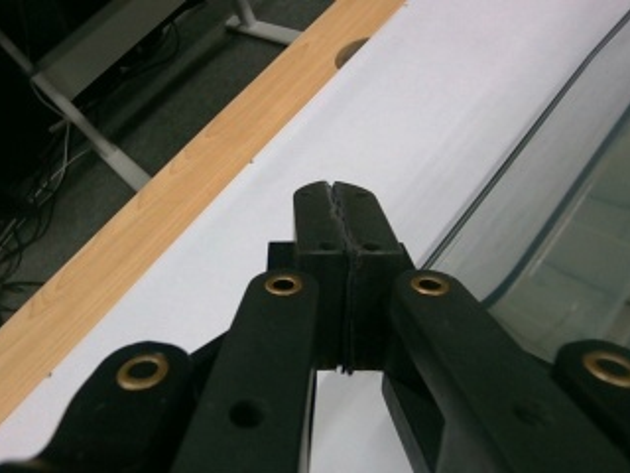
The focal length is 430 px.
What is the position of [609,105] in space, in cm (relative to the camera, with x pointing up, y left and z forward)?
(7.8, -17.4, 25.7)

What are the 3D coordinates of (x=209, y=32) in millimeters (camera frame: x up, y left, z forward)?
(890, 460, 1844)

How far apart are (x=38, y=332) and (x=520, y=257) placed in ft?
1.113

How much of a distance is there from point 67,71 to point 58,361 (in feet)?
4.487

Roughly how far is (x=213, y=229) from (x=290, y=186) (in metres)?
0.062

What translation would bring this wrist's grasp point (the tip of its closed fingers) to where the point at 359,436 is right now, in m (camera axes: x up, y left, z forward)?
(-0.092, -0.015, 0.089)

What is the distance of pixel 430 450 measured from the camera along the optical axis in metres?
0.070

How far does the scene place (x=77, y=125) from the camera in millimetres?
1395

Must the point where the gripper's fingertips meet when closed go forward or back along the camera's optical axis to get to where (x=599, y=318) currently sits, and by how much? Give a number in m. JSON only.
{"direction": "forward", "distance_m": 0.085}

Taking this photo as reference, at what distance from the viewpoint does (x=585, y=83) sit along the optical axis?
10.66 inches

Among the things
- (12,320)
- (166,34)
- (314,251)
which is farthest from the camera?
(166,34)

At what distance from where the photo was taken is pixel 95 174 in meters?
1.540

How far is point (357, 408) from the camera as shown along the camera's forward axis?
0.682 ft

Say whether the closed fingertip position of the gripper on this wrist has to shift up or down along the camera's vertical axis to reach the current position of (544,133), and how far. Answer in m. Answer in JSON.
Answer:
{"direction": "up", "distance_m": 0.064}

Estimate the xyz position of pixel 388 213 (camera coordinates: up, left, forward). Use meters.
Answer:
(0.014, -0.045, 0.262)

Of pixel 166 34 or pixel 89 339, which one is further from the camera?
pixel 166 34

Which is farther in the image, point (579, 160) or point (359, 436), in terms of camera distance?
point (579, 160)

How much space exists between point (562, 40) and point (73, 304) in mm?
405

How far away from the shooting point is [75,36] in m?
1.347

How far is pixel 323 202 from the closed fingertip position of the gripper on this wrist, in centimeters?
1.2

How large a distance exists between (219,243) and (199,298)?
0.041 metres

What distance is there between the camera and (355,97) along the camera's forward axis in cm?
32.7

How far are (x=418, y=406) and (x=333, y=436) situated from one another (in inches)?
5.66

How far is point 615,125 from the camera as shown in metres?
0.248

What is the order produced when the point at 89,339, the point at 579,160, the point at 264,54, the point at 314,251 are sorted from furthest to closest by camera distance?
the point at 264,54 > the point at 89,339 > the point at 579,160 > the point at 314,251

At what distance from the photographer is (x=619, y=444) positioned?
5.2 centimetres
